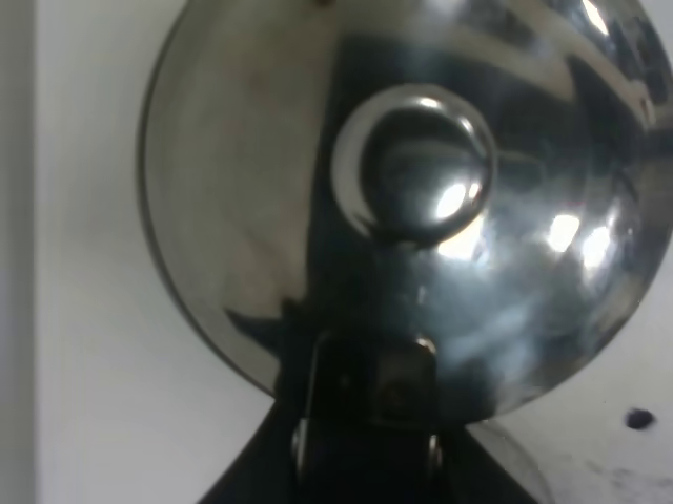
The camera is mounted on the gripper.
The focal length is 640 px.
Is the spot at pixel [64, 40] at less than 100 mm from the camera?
Nope.

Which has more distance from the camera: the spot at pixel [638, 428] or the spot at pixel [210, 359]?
spot at pixel [210, 359]

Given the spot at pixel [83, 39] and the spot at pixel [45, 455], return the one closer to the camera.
spot at pixel [83, 39]

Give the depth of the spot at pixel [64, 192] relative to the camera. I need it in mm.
280

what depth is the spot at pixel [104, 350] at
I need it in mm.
291

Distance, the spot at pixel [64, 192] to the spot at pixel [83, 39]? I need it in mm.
65

